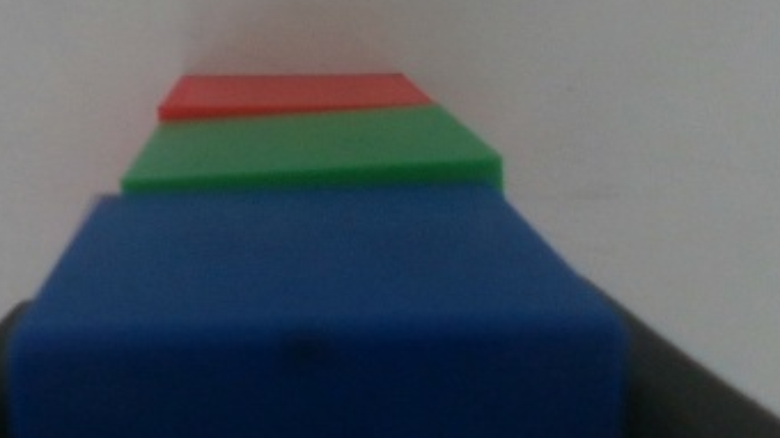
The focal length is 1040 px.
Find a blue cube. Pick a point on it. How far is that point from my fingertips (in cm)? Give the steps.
Where the fingertips would meet: pixel (316, 374), depth ≈ 11.9 cm
Blue cube: pixel (315, 356), depth ≈ 9.3 cm
Ahead = object depth - fingertip depth = 9.3 - 11.9 = -2.6 cm
Right of the fingertips ≈ -0.1 cm
Down from the fingertips ≈ -0.8 cm
Straight-line distance = sqrt(ahead^2 + right^2 + down^2) = sqrt((-2.6)^2 + (-0.1)^2 + (-0.8)^2) = 2.7 cm
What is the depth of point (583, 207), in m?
0.241
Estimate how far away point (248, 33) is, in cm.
23.3
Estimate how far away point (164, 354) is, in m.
0.093
